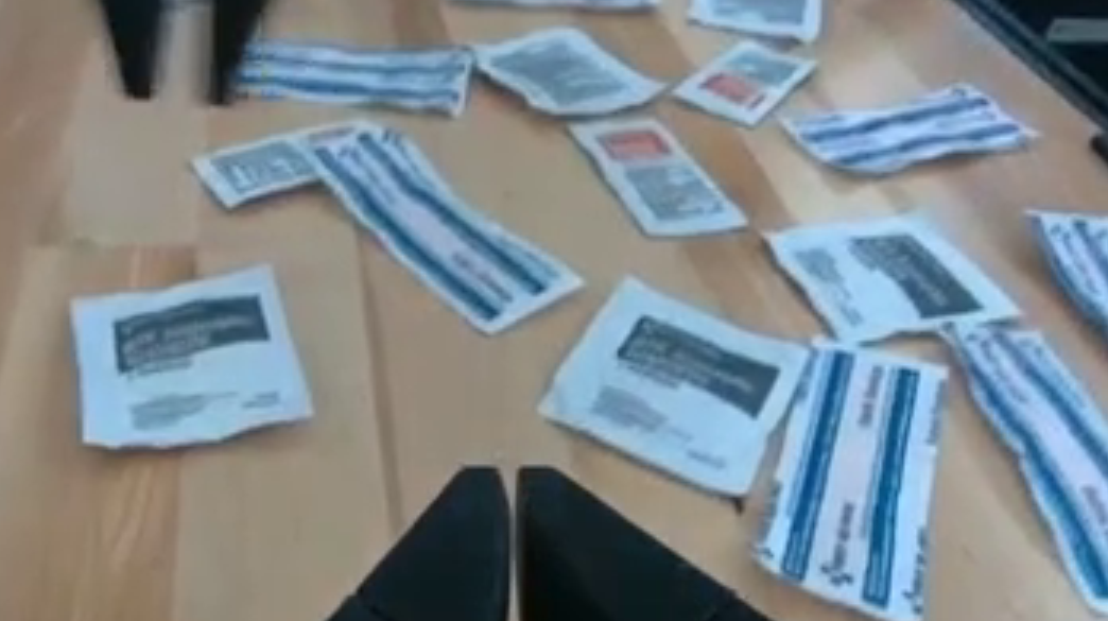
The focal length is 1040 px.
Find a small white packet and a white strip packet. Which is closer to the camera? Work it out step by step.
Small white packet: at (679, 205), depth ≈ 31.5 cm
White strip packet: at (842, 549), depth ≈ 21.7 cm
Depths: 21.7 < 31.5
Answer: white strip packet
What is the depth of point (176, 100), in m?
0.343
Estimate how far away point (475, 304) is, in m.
0.272
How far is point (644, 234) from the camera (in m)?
0.303
